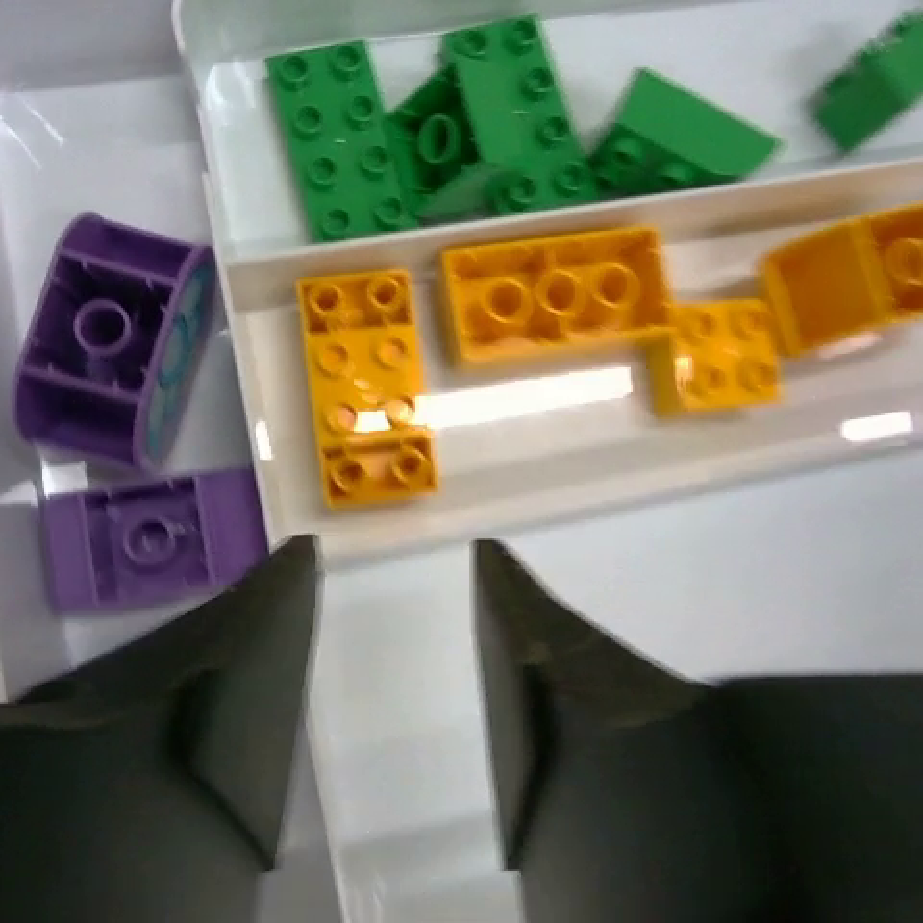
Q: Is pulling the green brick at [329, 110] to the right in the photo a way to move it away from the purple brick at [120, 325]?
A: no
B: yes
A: B
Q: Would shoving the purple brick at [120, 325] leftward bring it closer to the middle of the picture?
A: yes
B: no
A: B
